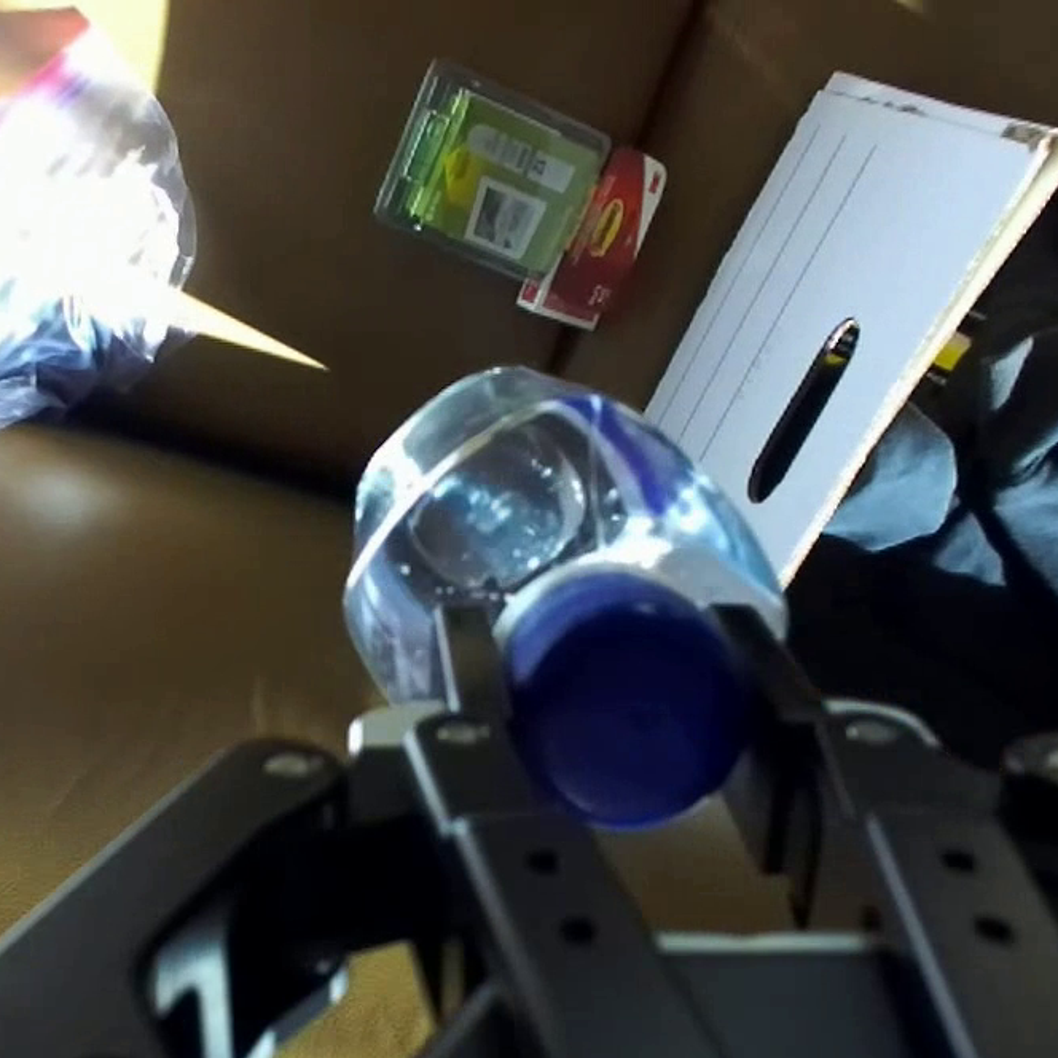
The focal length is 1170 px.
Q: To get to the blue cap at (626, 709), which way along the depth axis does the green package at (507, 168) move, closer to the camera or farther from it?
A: Closer
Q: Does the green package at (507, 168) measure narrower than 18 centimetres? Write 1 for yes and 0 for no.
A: 1
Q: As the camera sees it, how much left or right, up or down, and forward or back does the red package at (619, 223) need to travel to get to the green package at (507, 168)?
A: 7 centimetres to the left / 2 centimetres up / 4 centimetres back
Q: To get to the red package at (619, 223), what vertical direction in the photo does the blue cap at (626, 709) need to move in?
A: Up
